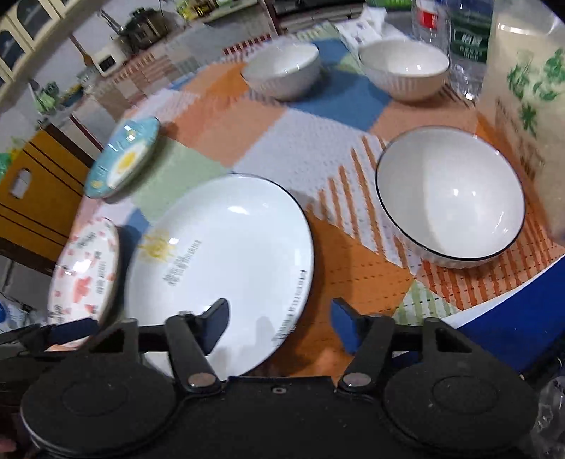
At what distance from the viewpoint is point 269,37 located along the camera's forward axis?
1002 mm

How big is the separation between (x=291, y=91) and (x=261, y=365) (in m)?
0.330

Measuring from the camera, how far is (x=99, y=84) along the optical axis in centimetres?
111.9

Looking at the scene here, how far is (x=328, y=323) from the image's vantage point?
0.194 metres

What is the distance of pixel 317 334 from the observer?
0.634ft

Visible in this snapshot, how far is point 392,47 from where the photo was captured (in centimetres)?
26.0

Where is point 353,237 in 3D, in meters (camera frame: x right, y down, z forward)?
(0.064, -0.006, 0.219)

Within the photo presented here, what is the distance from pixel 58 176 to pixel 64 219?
13.0 cm

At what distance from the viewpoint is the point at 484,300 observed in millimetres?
155

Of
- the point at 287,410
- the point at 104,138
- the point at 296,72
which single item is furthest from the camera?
the point at 104,138

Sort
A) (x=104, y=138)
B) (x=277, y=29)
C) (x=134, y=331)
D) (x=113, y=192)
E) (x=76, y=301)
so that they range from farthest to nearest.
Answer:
(x=104, y=138) > (x=277, y=29) > (x=113, y=192) > (x=76, y=301) > (x=134, y=331)

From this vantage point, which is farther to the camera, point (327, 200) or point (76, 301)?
point (76, 301)

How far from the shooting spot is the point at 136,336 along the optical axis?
7.3 cm

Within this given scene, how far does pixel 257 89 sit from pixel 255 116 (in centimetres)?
4.1

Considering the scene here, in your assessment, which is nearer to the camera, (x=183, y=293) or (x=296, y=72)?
(x=183, y=293)

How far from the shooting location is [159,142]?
0.419 m

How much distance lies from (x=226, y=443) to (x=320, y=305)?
0.170m

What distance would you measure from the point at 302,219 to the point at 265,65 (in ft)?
0.961

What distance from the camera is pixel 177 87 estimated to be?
0.530 m

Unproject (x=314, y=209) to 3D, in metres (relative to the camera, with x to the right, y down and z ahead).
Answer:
(0.034, -0.034, 0.245)

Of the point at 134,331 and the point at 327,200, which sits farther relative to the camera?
the point at 327,200

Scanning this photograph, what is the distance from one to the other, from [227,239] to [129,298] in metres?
0.123

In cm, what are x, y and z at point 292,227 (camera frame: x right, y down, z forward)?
(1.2, -1.4, 22.0)
